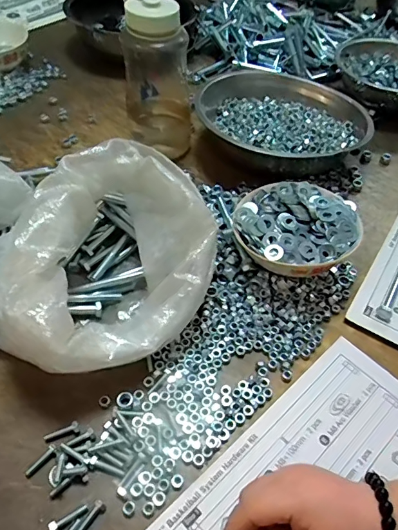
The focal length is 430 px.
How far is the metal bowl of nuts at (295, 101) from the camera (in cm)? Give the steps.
Endpoints: (194, 98), (371, 139)
Physical size ~ 27.6 cm
Size in the image = sqrt((371 - 194)**2 + (139 - 98)**2) = 182 px
Depth = focal length * physical size / size in the image = 430 * 27.6 / 182 = 65.2 cm
